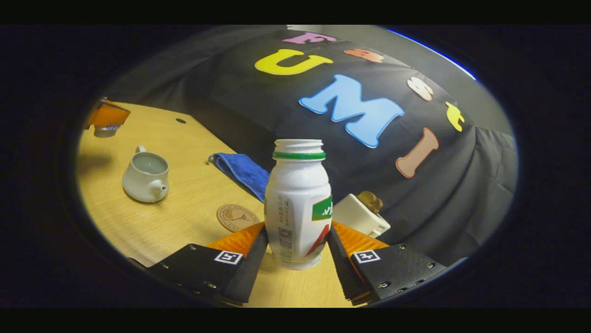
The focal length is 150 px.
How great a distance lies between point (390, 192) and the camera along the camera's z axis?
51.0 cm

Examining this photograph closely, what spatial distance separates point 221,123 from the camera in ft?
1.95

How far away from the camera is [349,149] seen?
1.684 ft

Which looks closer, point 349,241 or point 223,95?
point 349,241

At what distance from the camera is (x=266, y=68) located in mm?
482

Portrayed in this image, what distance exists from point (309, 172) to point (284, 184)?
0.063 feet

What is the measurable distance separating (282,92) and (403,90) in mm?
531

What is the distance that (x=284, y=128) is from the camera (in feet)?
1.78

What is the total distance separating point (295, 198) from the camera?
0.10 m

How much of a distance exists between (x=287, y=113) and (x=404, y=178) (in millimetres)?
544

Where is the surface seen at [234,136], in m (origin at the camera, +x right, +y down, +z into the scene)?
(-0.252, -0.218, 0.596)

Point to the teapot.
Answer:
[145, 178]

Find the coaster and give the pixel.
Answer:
(238, 217)

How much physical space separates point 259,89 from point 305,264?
2.215 ft

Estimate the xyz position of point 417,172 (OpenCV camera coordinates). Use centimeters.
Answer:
(51.0, -3.9, 46.9)

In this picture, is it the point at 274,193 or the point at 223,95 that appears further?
the point at 223,95

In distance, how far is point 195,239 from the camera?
6.15 inches

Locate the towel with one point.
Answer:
(242, 170)

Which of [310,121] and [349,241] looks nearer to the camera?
[349,241]

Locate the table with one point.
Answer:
(184, 139)

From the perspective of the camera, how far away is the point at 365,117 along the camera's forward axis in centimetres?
47.2
